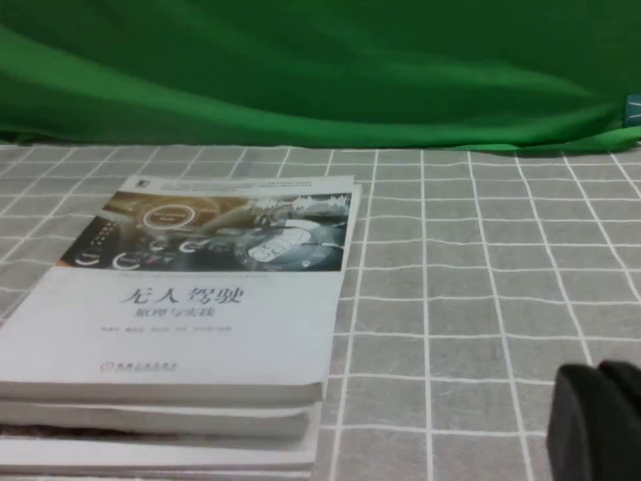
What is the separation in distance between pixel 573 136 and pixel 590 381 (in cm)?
59.1

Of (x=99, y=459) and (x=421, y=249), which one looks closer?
(x=99, y=459)

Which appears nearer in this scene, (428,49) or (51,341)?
(51,341)

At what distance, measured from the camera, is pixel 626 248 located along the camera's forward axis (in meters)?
0.452

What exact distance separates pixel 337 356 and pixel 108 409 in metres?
0.129

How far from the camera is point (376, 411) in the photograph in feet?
1.073

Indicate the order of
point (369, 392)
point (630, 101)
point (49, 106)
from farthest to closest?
point (49, 106) > point (630, 101) > point (369, 392)

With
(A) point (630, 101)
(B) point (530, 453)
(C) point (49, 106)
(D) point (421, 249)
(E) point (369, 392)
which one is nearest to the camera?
(B) point (530, 453)

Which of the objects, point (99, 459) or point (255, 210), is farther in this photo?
point (255, 210)

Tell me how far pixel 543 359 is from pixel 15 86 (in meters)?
0.606

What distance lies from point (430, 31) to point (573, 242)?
262 millimetres

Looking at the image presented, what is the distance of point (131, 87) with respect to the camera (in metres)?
0.673

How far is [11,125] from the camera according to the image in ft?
2.331

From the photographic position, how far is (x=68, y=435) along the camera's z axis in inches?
12.66

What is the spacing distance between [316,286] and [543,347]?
14.8 centimetres

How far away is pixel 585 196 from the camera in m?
0.529

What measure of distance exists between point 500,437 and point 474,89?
0.411 metres

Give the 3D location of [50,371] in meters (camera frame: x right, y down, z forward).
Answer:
(-0.141, 0.069, 0.333)

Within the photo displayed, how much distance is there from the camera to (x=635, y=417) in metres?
0.081

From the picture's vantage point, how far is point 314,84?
0.644 m

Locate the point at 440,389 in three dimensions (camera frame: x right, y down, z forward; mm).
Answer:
(68, 84, 338)

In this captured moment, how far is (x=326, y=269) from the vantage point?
41.2 cm

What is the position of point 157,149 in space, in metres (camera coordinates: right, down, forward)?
(-0.177, -0.100, 0.688)
